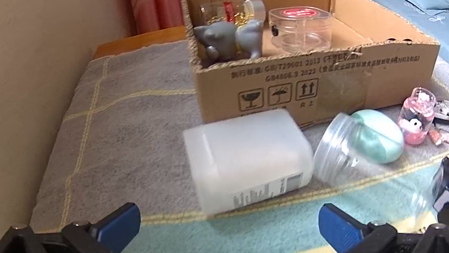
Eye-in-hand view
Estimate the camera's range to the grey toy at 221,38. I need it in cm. That's 28.3 centimetres.
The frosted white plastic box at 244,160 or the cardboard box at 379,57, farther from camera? Looks like the cardboard box.
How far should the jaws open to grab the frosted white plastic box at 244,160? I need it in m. About 0.082 metres.
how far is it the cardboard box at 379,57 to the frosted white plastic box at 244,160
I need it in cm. Roughly 15.3 centimetres.
